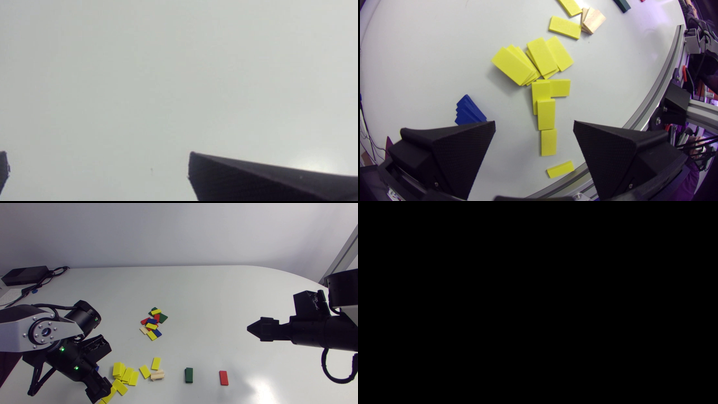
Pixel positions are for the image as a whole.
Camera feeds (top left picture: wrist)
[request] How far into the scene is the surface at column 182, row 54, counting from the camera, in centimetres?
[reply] around 32.4 cm
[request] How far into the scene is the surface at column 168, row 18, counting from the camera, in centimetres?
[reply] around 35.0 cm
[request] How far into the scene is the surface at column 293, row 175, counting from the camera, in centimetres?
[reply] around 7.4 cm
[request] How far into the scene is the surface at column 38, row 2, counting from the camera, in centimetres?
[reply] around 38.9 cm
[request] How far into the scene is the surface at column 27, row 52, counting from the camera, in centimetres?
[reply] around 34.5 cm
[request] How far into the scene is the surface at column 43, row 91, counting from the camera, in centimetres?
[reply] around 31.5 cm
